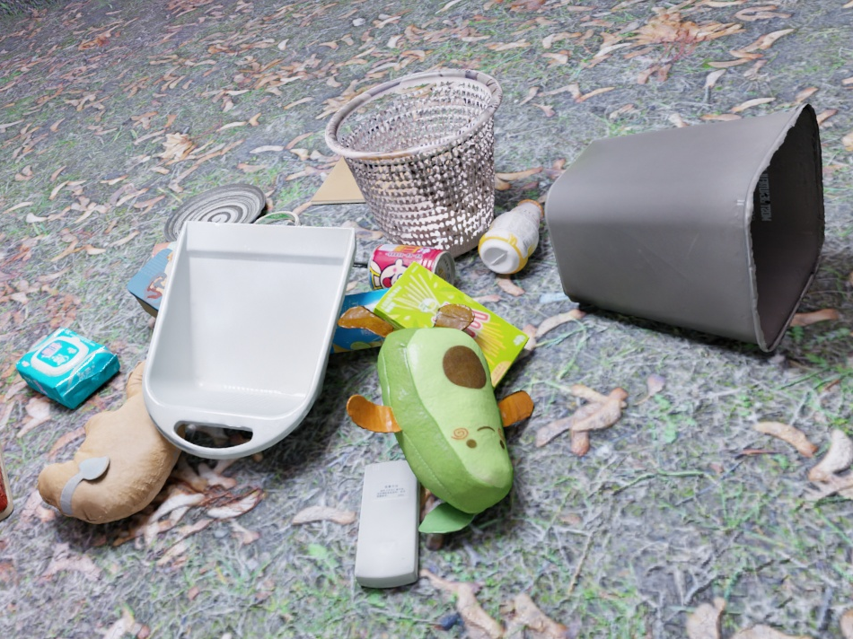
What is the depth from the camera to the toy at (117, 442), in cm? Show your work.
Edge pixels: (144, 366), (37, 486)
Actual span parallel to the image plane ≈ 18.3 cm
Span in the image = √((144 - 37)² + (486 - 366)²) = 161 px
Focal length ≈ 820 px
Distance = focal length × actual span / span in the image = 820 × 18.3 / 161 = 93.2 cm
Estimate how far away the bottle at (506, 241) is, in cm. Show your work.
Edge pixels: (538, 202), (489, 269)
Actual span parallel to the image plane ≈ 10.4 cm
Span in the image = √((538 - 489)² + (269 - 202)²) = 83 px
Distance = focal length × actual span / span in the image = 820 × 10.4 / 83 = 102.7 cm
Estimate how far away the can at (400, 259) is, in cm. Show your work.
Edge pixels: (368, 267), (454, 262)
Actual span parallel to the image plane ≈ 10.8 cm
Span in the image = √((454 - 368)² + (267 - 262)²) = 86 px
Distance = focal length × actual span / span in the image = 820 × 10.8 / 86 = 103.0 cm
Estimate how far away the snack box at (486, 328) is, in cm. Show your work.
Edge pixels: (392, 285), (512, 363)
Actual span parallel to the image plane ≈ 15.8 cm
Span in the image = √((512 - 392)² + (363 - 285)²) = 143 px
Distance = focal length × actual span / span in the image = 820 × 15.8 / 143 = 90.6 cm
